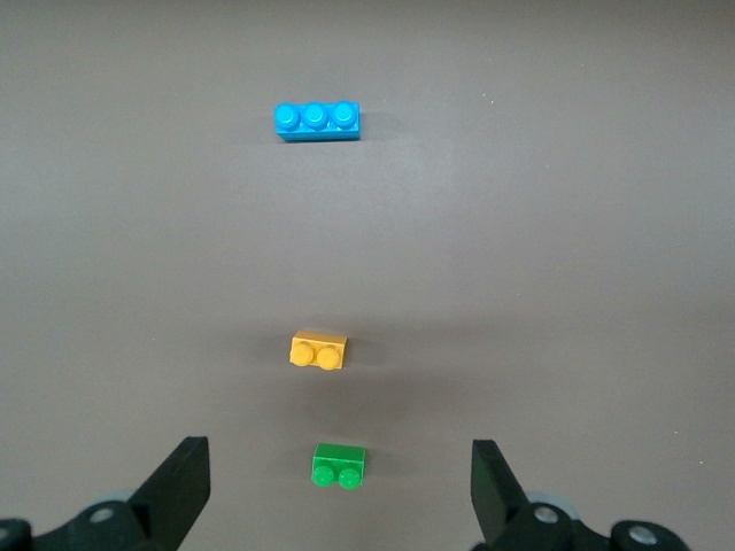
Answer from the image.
1. I'm curious how wide the blue three-stud brick at (x=315, y=121) is.
4.5cm
2. Distance of the green brick at (x=338, y=464) from the lens?
54.3cm
3. How long is the green brick at (x=338, y=464) please?
6.3cm
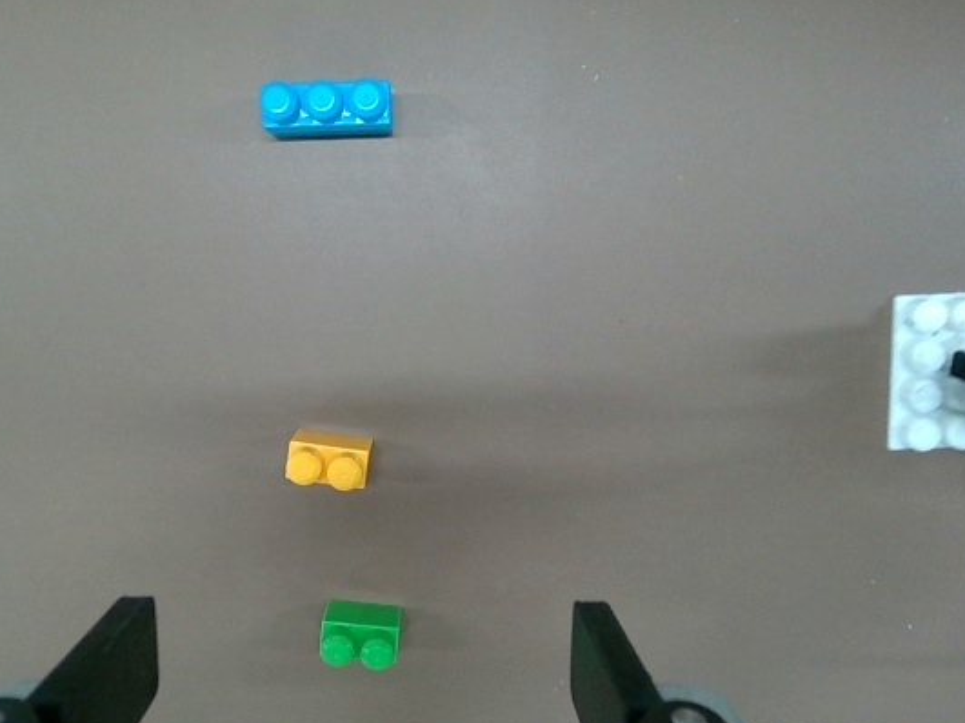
4. Distance of the yellow block from the lens?
54.4cm
